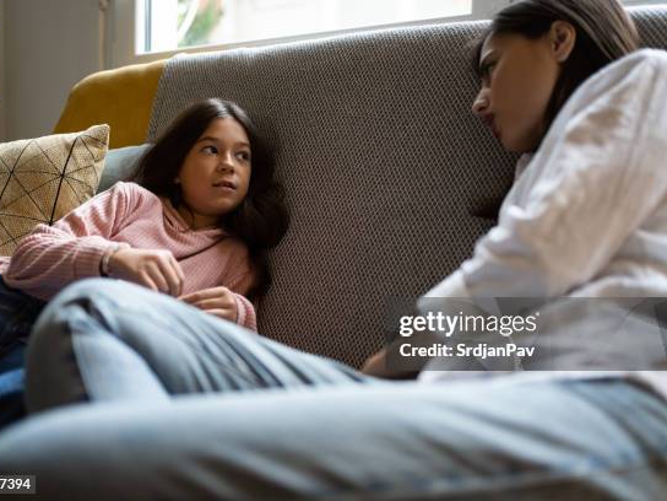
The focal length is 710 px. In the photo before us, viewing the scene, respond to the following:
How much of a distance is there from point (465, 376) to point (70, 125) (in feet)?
4.43

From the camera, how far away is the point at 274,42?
2.06 meters

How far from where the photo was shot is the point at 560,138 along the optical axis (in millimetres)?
759

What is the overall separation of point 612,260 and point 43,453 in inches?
22.4

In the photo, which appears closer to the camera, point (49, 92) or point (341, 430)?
point (341, 430)

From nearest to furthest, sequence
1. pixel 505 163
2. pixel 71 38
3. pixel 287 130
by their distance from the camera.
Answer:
1. pixel 505 163
2. pixel 287 130
3. pixel 71 38

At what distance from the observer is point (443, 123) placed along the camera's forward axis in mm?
1195

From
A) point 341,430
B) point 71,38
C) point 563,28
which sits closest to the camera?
point 341,430

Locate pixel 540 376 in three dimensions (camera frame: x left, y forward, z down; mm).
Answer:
(-178, 618, 108)

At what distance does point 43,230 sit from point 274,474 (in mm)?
910

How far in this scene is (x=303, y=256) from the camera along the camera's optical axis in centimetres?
125

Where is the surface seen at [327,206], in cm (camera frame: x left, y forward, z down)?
(1, 126, -8)

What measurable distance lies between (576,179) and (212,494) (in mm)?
470

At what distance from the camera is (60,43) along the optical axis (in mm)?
2555

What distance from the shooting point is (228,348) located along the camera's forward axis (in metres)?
0.68

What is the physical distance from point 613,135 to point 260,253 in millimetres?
733

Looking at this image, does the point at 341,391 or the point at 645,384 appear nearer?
the point at 341,391

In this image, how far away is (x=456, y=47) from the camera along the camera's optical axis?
123 centimetres

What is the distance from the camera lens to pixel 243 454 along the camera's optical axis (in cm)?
42

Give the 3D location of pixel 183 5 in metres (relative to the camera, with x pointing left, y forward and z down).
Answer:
(0.50, 2.36, -0.81)

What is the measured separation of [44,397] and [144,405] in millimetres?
206

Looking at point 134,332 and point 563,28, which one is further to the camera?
point 563,28

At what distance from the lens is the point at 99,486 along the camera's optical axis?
391 millimetres
